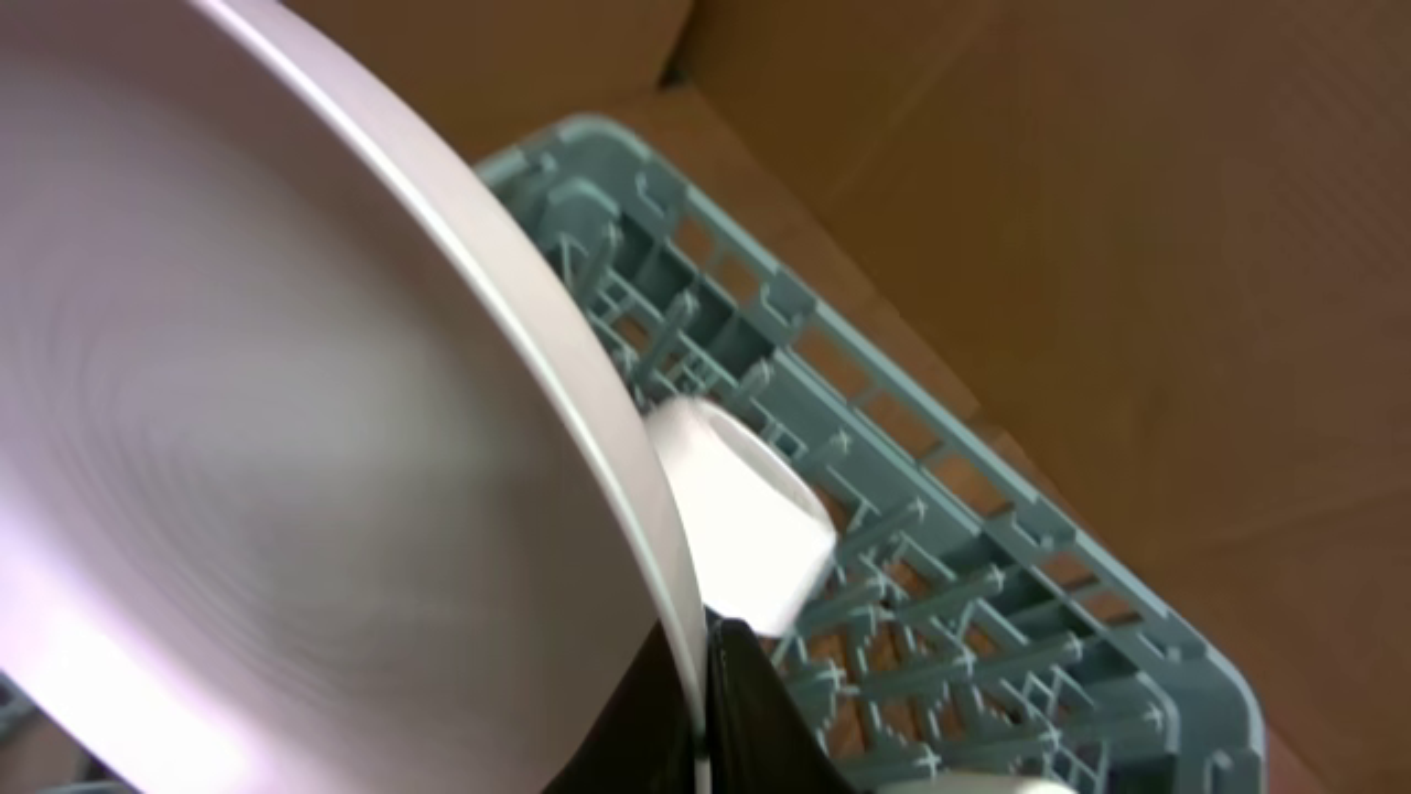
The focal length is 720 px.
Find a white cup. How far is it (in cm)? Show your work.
Position in the image: (739, 508)
Opposite edges: (716, 404), (789, 627)
Apparent size = √((789 - 716)² + (627 - 404)²) = 235 px
True size ≈ 9.8 cm
Distance from the camera = focal length × true size / apparent size = 720 × 9.8 / 235 = 30.0 cm
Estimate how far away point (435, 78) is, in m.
0.437
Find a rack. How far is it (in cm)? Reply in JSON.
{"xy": [968, 576], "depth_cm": 40.9}
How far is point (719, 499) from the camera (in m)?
0.284
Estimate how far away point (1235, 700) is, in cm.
37.0
